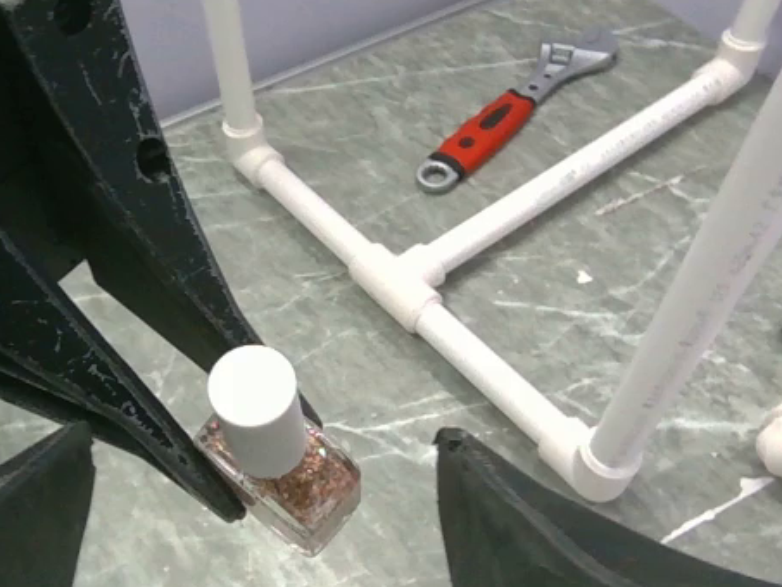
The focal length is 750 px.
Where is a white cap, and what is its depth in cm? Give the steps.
Pixel: (251, 378)
Endpoints: (219, 420), (298, 404)
Size in the image = √((298 − 219)² + (420 − 404)²) = 81 px
Physical size ≈ 1.4 cm
Distance = focal length × physical size / size in the image = 750 × 1.4 / 81 = 13.0 cm
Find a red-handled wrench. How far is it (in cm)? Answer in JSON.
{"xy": [577, 59], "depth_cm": 66.5}
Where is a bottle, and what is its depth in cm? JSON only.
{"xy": [292, 473], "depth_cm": 16.1}
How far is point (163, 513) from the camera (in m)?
0.479
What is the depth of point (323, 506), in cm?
17.0
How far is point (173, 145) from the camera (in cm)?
67.8
